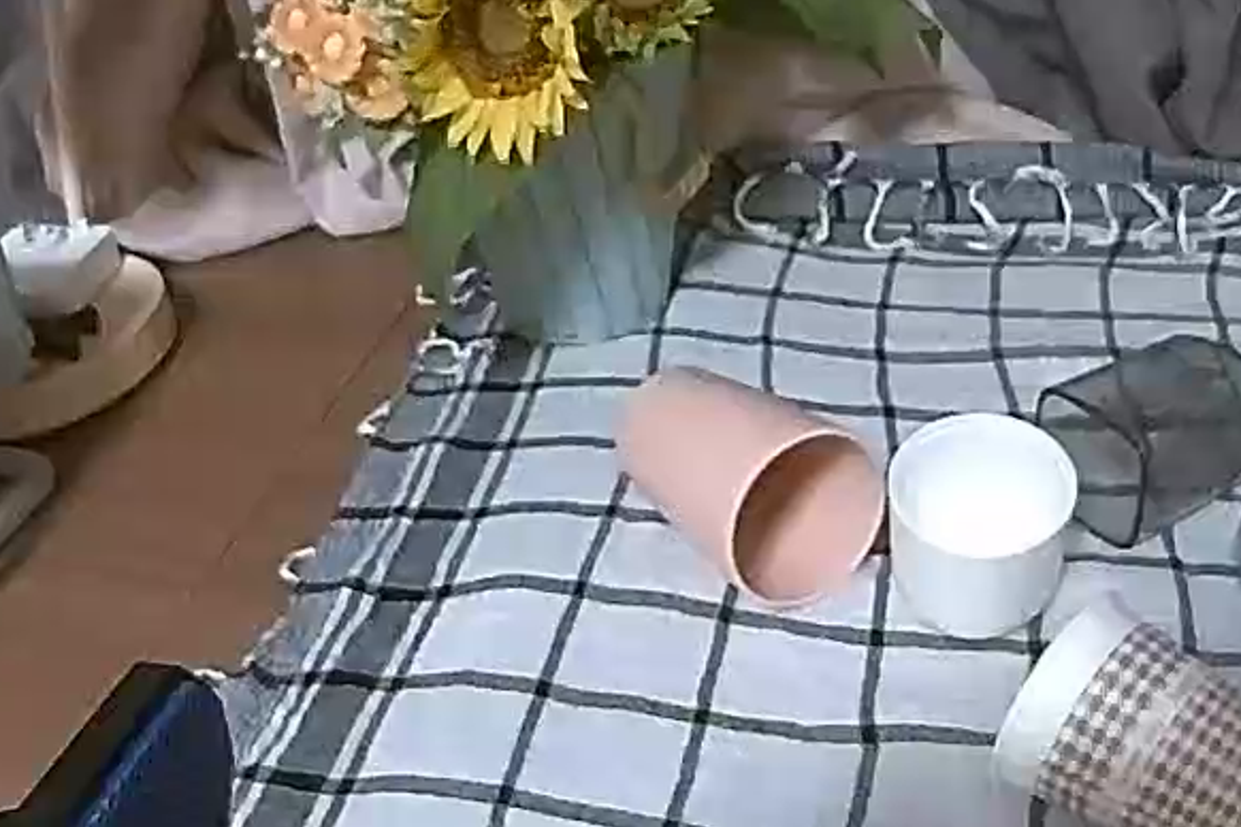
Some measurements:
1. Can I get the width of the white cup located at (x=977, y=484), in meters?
0.062 m
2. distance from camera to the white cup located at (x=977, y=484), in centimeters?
45.9 cm
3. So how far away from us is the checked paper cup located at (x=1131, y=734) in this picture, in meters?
0.361 m
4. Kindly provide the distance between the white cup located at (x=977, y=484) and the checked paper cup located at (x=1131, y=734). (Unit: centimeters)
12.0 cm
